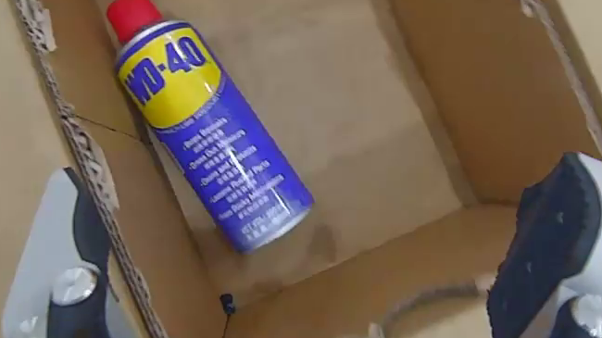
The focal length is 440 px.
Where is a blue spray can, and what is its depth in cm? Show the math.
Pixel: (172, 75)
Edge pixels: (162, 142), (238, 90)
Apparent size = √((238 − 162)² + (142 − 90)²) = 92 px
Actual size ≈ 6.0 cm
Distance from the camera = focal length × actual size ÷ apparent size = 440 × 6.0 ÷ 92 = 28.7 cm
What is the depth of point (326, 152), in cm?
34.9
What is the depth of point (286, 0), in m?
0.36
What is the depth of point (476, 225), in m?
0.30
